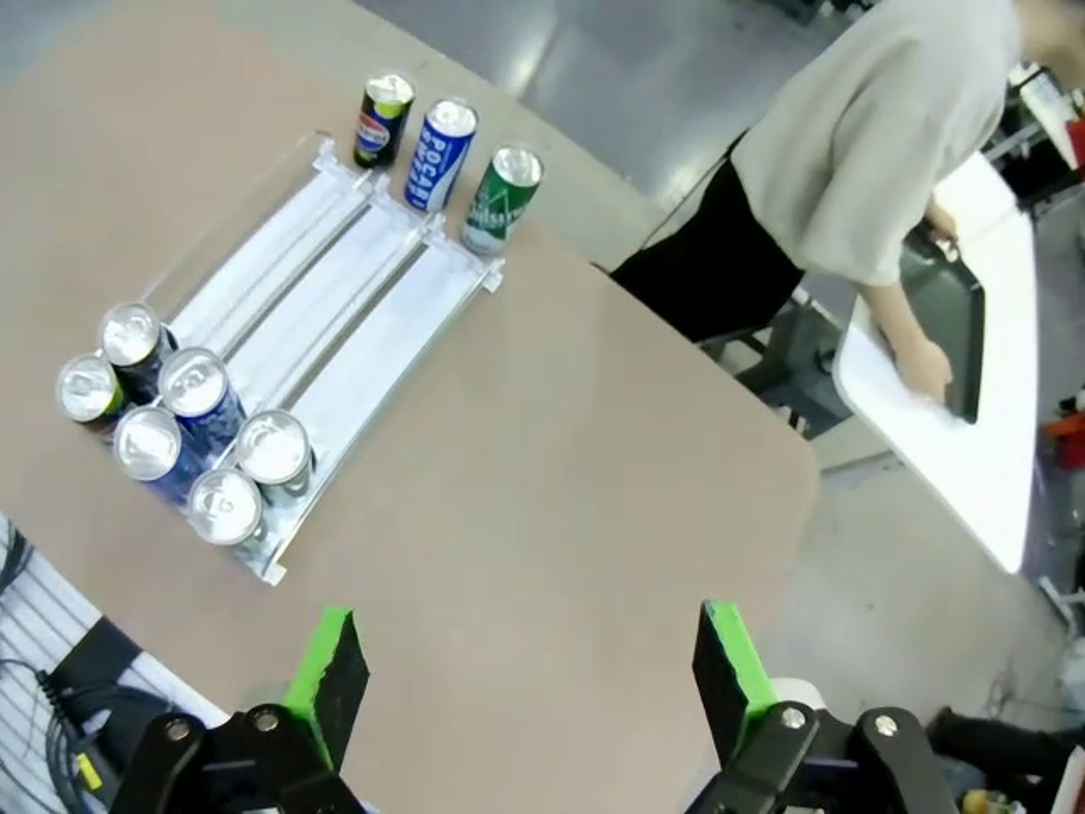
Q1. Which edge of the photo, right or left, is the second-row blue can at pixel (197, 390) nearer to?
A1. Left

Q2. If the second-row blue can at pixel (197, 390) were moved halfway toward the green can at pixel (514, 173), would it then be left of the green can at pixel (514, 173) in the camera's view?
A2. Yes

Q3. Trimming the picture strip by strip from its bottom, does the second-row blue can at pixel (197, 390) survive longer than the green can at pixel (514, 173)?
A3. No

